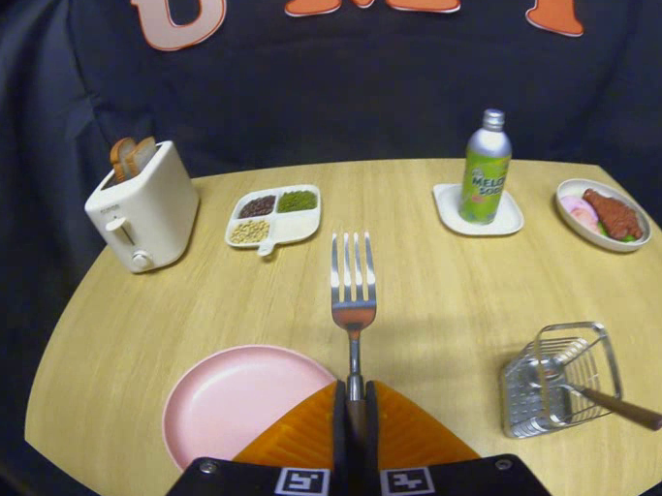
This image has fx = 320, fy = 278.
Camera-to-pink plate range? I need it in millimetres. Write "unknown" for anything that's not in the picture.
294 millimeters
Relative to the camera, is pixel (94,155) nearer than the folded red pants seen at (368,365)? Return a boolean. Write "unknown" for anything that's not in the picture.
unknown
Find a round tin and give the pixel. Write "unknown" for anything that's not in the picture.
unknown
Give a pixel on the table, and its distance along the optical axis in millimetres. Write "unknown" for anything that's not in the picture.
(435,311), 356 millimeters
Pixel (161,458) and the green bottle: which is further from the camera? Write "unknown" for anything that's not in the picture.
the green bottle
